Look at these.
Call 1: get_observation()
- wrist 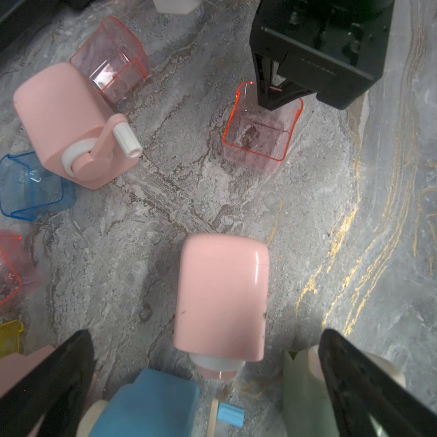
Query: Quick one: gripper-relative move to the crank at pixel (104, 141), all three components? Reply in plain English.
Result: Approximately 6.8 centimeters to the left, 5.0 centimeters up and 10.2 centimeters forward.
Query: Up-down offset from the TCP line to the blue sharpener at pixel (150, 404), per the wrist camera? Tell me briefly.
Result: 8.8 centimeters down.
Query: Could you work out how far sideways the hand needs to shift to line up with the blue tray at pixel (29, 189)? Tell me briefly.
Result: Should be 17.8 centimeters to the left.
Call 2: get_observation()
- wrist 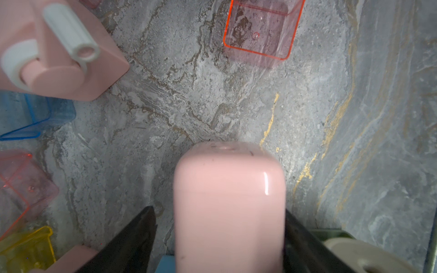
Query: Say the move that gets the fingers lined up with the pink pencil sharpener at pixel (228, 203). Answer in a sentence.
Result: Move the gripper 0.6 centimeters to the right and 3.2 centimeters up.
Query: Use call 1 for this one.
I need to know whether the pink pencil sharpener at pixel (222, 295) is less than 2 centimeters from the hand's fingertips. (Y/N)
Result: N
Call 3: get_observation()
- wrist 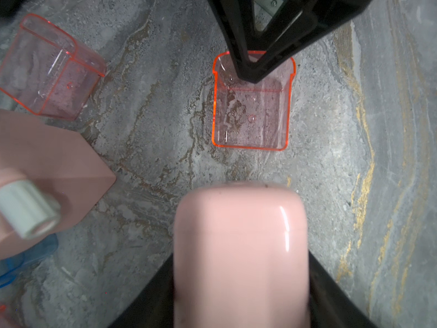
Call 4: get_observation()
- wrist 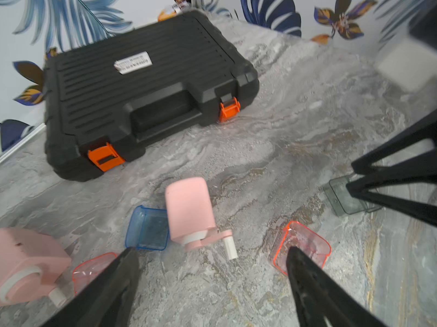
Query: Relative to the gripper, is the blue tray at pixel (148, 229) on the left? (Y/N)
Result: Y
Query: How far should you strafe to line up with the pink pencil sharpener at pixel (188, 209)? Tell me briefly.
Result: Should be 2.8 centimeters to the left.
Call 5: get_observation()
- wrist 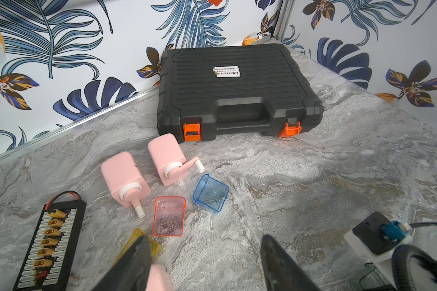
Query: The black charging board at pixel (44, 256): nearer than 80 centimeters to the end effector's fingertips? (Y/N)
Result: Y
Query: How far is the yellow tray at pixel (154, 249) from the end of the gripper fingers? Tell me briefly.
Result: Close to 24.9 centimeters.
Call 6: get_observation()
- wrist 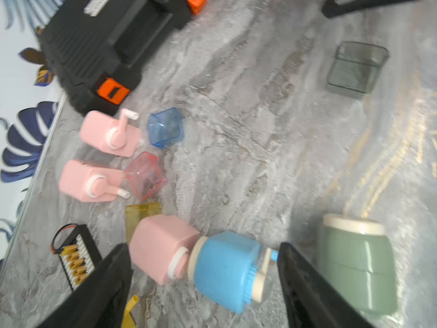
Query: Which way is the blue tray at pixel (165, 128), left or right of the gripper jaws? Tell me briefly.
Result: Easy: left.
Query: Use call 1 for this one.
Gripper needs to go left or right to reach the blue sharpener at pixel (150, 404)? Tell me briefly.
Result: Going by the photo, left.
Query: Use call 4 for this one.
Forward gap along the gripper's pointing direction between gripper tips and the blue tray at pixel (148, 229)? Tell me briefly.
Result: 13.8 centimeters in the pointing direction.
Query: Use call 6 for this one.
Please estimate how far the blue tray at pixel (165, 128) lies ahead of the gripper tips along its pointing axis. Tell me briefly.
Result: 28.9 centimeters.
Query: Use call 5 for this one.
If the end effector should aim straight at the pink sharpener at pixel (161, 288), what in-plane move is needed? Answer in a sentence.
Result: Correction is 5.4 centimeters to the left and 15.1 centimeters down.
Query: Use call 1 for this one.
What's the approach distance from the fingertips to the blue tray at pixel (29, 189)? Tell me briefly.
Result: 16.3 centimeters in the pointing direction.
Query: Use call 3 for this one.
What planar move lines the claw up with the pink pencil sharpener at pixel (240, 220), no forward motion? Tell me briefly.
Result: Just 0.1 centimeters to the left and 3.7 centimeters up.
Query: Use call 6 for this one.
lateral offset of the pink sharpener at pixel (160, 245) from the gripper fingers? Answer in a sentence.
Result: It comes to 5.4 centimeters to the left.
